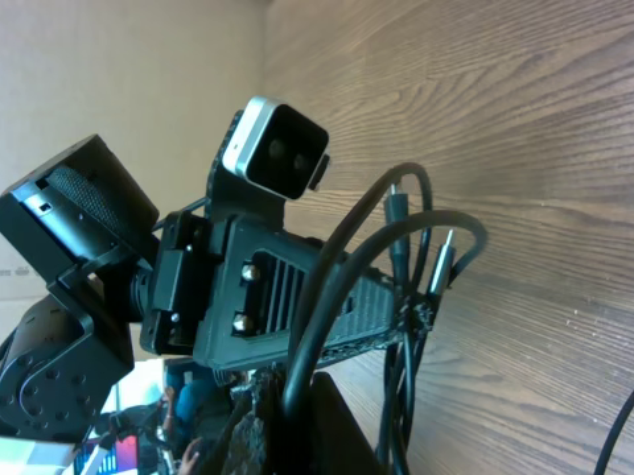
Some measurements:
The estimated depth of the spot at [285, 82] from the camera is 81.1cm.
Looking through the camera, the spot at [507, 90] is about 38.2cm away.
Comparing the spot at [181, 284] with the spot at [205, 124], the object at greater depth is the spot at [205, 124].
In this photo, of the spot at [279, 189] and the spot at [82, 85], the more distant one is the spot at [82, 85].
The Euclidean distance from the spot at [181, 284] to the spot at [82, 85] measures 76.0cm.
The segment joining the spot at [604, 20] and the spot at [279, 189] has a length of 27.7cm.
